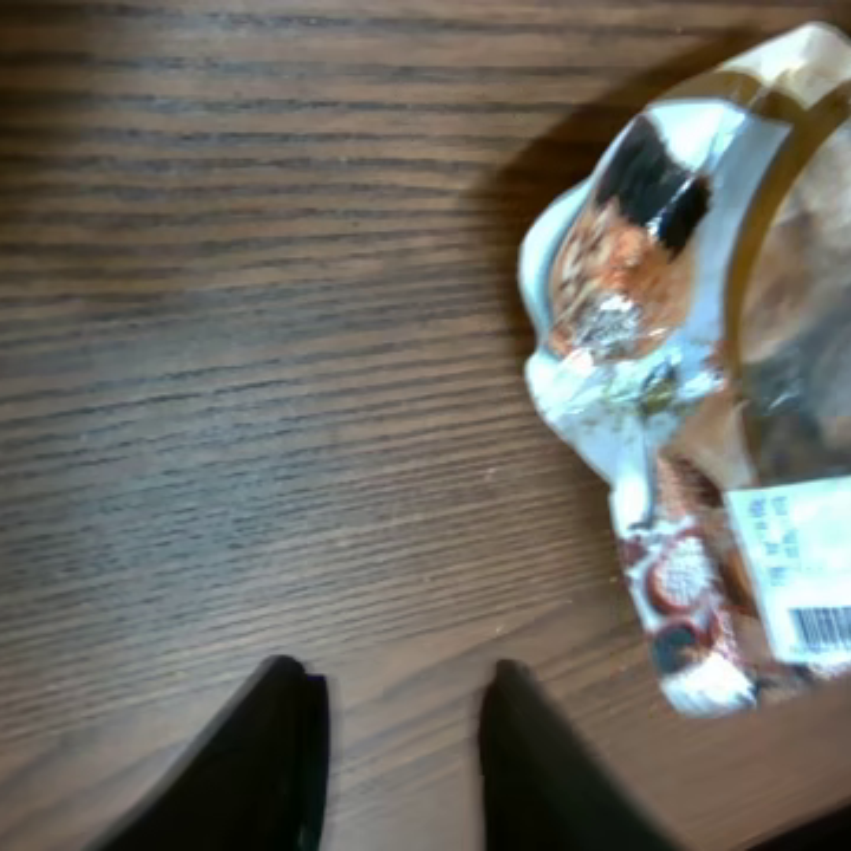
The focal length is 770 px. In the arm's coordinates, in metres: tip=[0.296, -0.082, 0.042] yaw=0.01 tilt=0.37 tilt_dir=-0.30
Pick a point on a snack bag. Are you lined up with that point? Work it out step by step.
Snack bag: at (785, 209)
Where the gripper would land: (277, 467)
Gap right in the image ~ 0.072 m
Gap up in the image ~ 0.046 m
Image right, in the arm's axes = (cos(yaw), sin(yaw)) = (cos(0.01), sin(0.01)) = (1.000, 0.010)
Image up, in the arm's axes = (-sin(yaw), cos(yaw)) = (-0.010, 1.000)
Move = gap right * image right + gap up * image up = 0.072 * (1.000, 0.010) + 0.046 * (-0.010, 1.000) = (0.072, 0.047) m
Goal = tip + move = (0.296, -0.082) + (0.072, 0.047) = (0.368, -0.035) m
Distance to move = sqrt(0.072**2 + 0.047**2) = 0.086 m
Lined up (within 0.02 m)? 0.086 >= 0.02, so no
